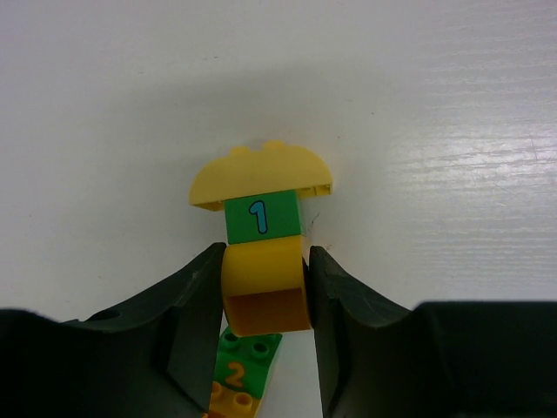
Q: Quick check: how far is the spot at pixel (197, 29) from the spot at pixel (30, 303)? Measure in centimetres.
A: Somewhere around 22.2 centimetres.
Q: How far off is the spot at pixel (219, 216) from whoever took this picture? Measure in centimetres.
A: 19.3 centimetres from the camera.
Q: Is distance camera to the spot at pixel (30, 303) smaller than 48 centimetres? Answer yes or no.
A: Yes
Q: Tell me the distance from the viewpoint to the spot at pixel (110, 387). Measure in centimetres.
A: The depth is 5.2 centimetres.
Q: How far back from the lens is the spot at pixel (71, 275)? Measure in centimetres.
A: The spot at pixel (71, 275) sits about 22.8 centimetres away.
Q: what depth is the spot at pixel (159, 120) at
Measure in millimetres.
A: Approximately 191 millimetres.
